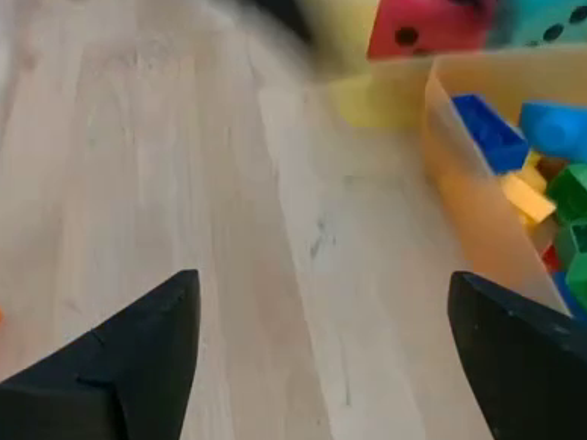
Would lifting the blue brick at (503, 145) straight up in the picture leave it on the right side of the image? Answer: yes
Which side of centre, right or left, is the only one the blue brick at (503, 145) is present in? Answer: right
